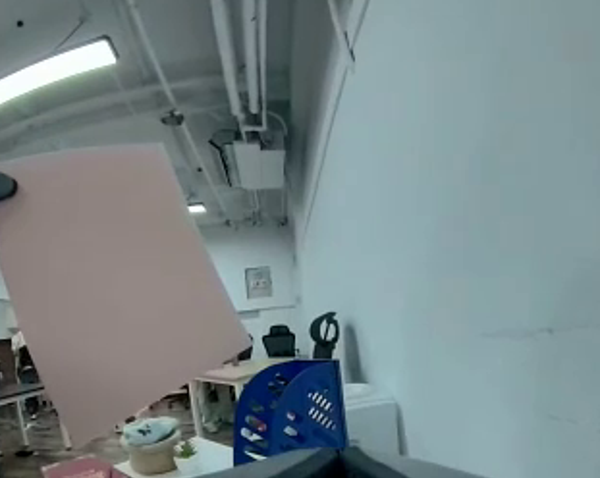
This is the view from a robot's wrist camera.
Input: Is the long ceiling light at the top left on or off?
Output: It's on
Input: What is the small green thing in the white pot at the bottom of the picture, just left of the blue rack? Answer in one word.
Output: Plant
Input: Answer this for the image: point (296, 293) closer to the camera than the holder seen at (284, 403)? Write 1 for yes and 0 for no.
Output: 0
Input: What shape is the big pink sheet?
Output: Roughly rectangular
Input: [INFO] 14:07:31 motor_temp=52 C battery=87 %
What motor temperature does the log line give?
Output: 52 C
